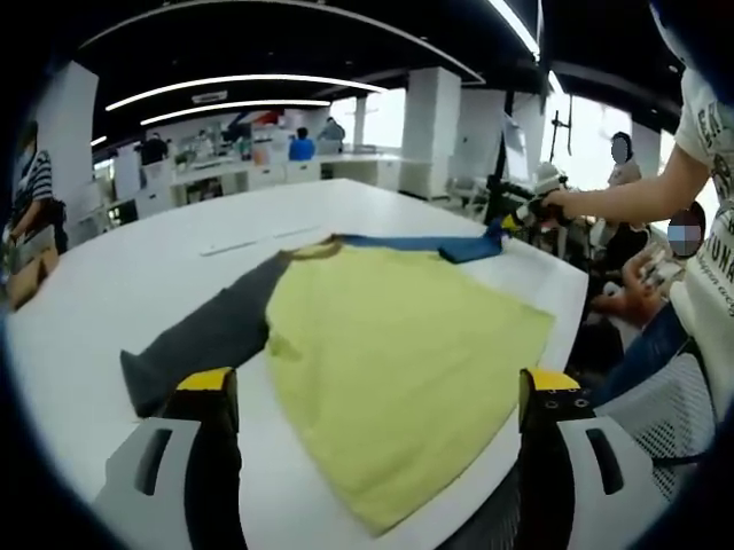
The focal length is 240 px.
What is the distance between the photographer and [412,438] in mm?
170

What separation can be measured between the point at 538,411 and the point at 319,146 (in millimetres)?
3883

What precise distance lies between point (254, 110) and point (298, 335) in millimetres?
6992

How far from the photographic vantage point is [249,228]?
1.809ft

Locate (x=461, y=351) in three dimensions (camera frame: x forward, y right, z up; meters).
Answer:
(0.263, 0.099, -0.095)

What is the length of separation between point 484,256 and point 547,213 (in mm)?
178

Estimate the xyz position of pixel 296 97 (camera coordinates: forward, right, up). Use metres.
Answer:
(5.187, -2.204, 4.713)

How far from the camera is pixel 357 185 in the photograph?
108.2 centimetres

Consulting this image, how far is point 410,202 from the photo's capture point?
866mm

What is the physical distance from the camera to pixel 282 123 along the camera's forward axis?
5.300 meters

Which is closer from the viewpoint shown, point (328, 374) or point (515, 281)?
point (328, 374)

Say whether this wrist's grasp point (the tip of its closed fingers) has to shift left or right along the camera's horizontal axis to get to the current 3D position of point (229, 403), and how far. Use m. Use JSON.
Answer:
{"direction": "left", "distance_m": 0.059}

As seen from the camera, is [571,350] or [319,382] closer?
[319,382]

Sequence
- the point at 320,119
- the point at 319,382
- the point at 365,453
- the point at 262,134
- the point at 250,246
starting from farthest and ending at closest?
the point at 320,119 → the point at 262,134 → the point at 250,246 → the point at 319,382 → the point at 365,453

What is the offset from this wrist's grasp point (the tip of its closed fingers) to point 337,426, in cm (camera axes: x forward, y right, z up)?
(5.2, -3.1, -8.5)

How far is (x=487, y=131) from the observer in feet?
12.478

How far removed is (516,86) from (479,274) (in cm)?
498.6

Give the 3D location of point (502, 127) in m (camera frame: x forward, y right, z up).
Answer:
(0.639, 0.425, 0.480)

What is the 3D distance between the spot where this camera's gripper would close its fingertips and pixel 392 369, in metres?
0.127

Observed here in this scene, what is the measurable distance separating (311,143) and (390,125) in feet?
10.673

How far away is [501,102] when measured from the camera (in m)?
3.405

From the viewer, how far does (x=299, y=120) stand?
5556 mm

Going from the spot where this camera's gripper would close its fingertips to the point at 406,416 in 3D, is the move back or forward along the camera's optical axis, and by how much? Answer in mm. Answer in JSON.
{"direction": "forward", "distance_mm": 66}

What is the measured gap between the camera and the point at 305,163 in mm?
2291

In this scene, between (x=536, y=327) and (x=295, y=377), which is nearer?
(x=295, y=377)

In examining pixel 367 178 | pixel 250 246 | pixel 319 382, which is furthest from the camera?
pixel 367 178

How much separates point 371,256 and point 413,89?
4.709 m
